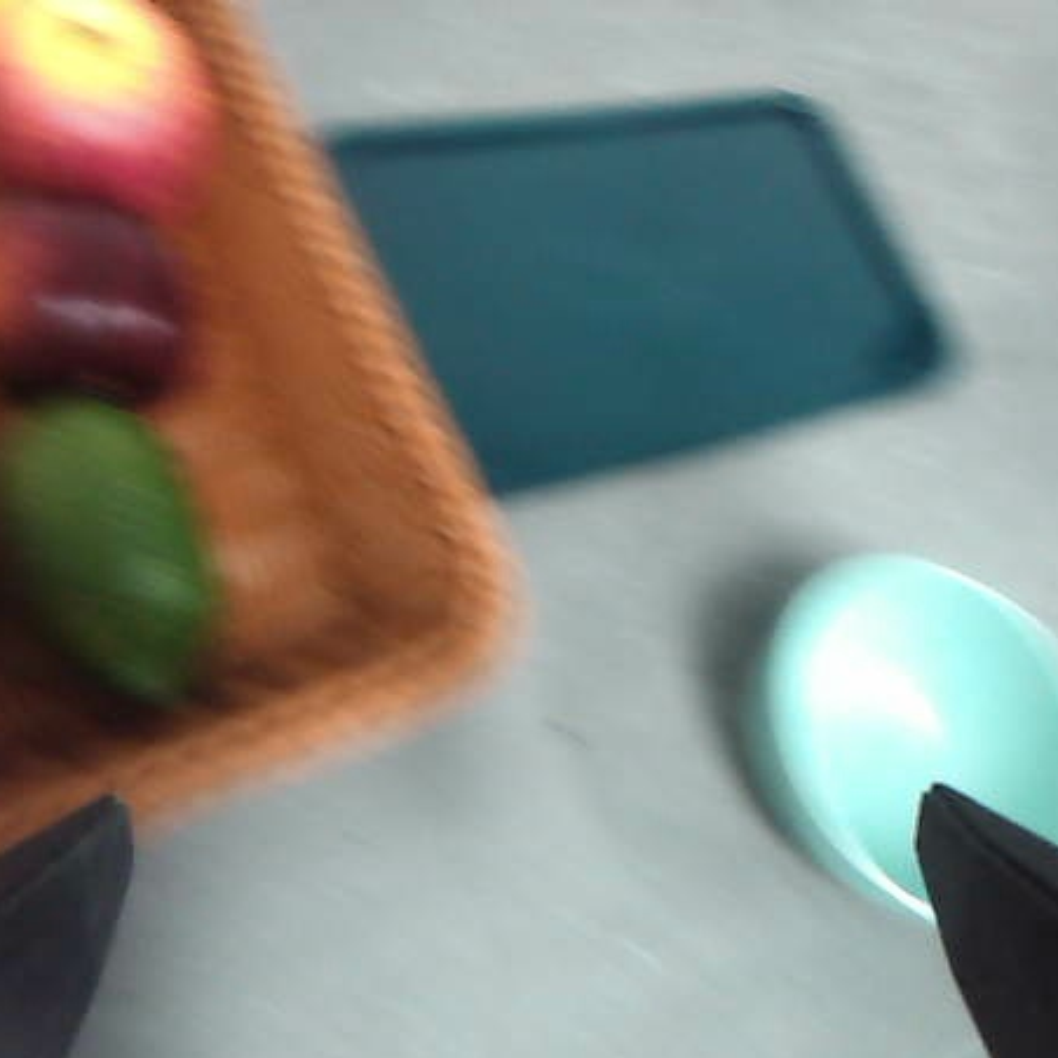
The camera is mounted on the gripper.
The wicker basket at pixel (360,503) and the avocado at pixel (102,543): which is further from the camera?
wicker basket
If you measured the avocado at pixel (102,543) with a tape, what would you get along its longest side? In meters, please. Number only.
0.091
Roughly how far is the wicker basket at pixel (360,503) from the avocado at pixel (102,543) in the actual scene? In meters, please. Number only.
0.086
